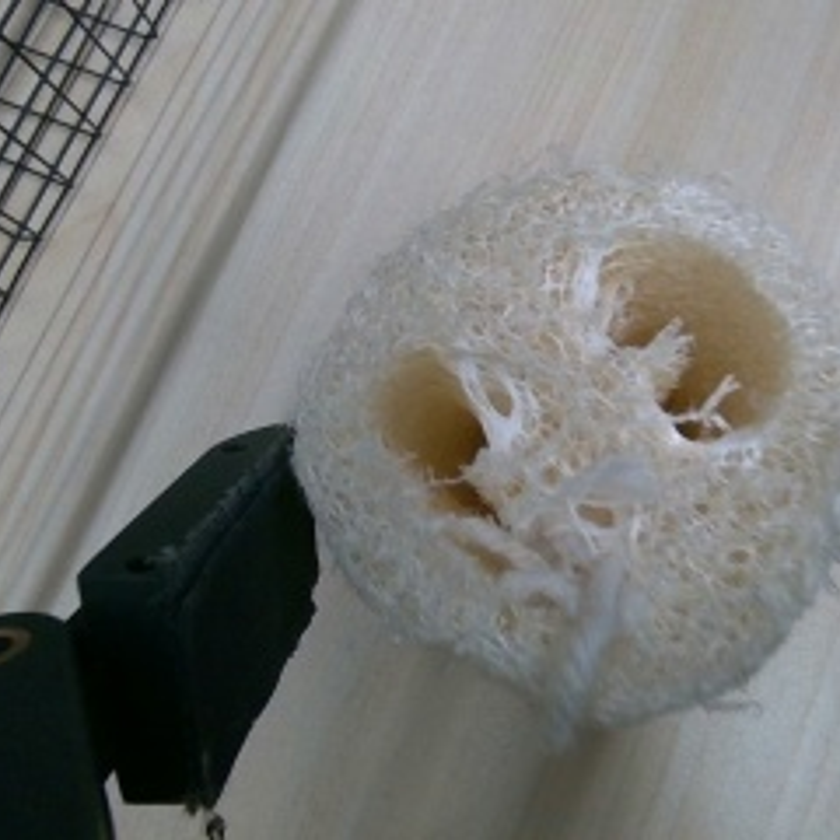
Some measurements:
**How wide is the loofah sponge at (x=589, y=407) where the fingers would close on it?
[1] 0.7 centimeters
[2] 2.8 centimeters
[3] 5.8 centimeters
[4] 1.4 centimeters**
3

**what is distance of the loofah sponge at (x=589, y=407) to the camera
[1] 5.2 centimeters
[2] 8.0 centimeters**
2

